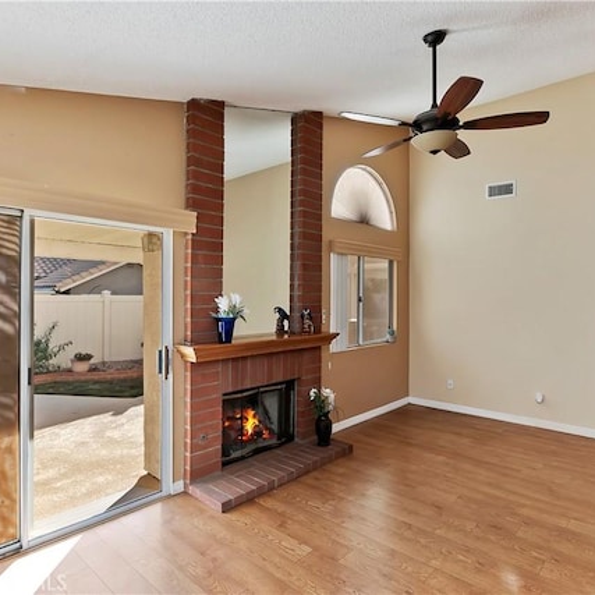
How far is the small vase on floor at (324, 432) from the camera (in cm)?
377.5
